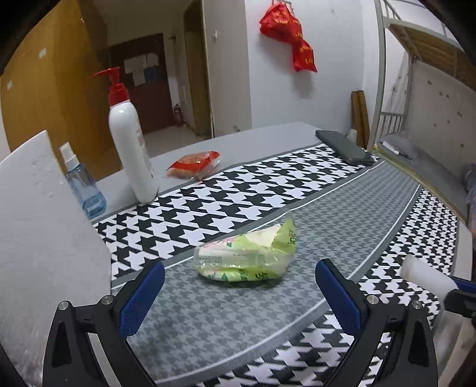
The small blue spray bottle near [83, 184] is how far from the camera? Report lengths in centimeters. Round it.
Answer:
20 cm.
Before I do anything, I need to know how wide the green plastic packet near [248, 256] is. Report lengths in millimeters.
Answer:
43 mm, roughly.
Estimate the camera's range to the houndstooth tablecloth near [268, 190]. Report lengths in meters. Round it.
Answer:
Depth: 0.25 m.
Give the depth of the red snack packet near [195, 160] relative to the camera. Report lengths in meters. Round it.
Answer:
Depth: 0.28 m.
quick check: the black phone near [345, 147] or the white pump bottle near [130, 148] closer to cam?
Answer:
The white pump bottle is nearer the lens.
